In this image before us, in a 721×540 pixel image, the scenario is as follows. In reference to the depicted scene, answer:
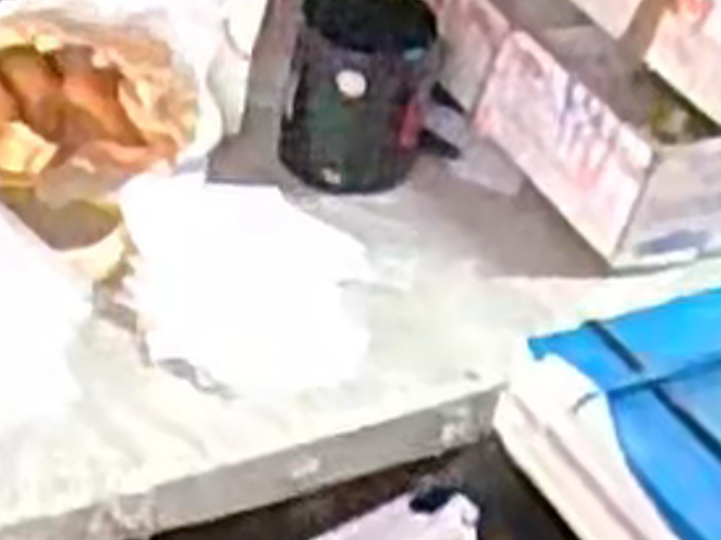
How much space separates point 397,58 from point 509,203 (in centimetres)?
11.0

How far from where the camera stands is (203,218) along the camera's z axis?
1.045 metres

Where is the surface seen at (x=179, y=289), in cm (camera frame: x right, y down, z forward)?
(-9.6, 1.0, 99.8)

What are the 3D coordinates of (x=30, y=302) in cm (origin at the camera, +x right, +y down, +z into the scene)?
(-17.0, 1.7, 96.5)

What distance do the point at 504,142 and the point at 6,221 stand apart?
303 millimetres

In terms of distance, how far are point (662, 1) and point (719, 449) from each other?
419 mm

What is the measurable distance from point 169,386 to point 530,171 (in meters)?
0.281

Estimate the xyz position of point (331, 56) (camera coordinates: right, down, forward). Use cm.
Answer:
(-1.7, -12.1, 107.7)

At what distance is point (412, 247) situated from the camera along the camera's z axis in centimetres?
107.8

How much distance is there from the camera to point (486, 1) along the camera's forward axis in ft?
3.737

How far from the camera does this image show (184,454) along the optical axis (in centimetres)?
91.8

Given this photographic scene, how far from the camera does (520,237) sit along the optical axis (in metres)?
1.104

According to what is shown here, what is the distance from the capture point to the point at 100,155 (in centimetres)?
100.6

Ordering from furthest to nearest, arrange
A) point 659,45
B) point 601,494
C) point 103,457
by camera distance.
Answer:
point 659,45
point 103,457
point 601,494

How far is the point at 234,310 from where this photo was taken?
99.9cm

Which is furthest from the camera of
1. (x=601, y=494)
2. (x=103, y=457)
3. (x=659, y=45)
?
(x=659, y=45)

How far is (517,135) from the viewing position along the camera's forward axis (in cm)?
111.6

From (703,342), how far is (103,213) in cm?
37.9

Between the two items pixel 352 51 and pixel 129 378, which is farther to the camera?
pixel 352 51

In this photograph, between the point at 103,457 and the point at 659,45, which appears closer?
the point at 103,457

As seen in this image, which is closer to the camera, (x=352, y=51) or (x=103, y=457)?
(x=103, y=457)

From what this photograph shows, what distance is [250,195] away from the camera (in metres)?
1.073

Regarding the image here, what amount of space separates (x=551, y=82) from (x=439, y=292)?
135mm
